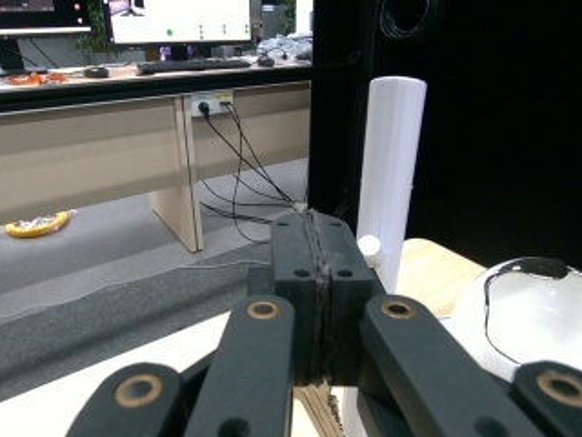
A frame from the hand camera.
Give a pixel on a post, and its distance along the optical axis in inches. Write "missing" for anything that's not in the picture. Answer: [390, 155], 6.0 inches
